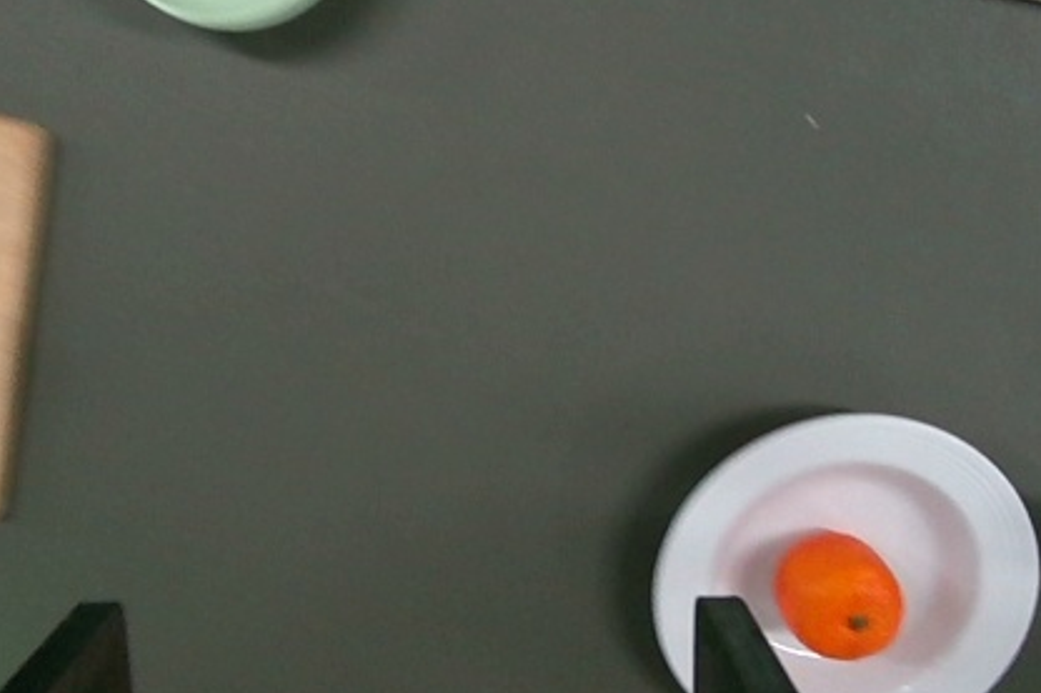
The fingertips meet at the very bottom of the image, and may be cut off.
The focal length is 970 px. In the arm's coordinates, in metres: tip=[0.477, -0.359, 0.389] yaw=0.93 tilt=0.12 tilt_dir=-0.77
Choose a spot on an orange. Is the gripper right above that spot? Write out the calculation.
Orange: pixel (837, 591)
Going straight down, the gripper lands at: (468, 260)
Gap right in the image ~ 0.201 m
Gap up in the image ~ -0.178 m
Image right, in the arm's axes = (cos(yaw), sin(yaw)) = (cos(0.93), sin(0.93)) = (0.598, 0.802)
Image up, in the arm's axes = (-sin(yaw), cos(yaw)) = (-0.802, 0.598)
Move = gap right * image right + gap up * image up = 0.201 * (0.598, 0.802) + (-0.178) * (-0.802, 0.598) = (0.263, 0.055) m
New position = tip + move = (0.477, -0.359) + (0.263, 0.055) = (0.740, -0.304) m
Distance to move = sqrt(0.263**2 + 0.055**2) = 0.269 m
Lined up (within 0.02 m)? 0.269 >= 0.02, so no
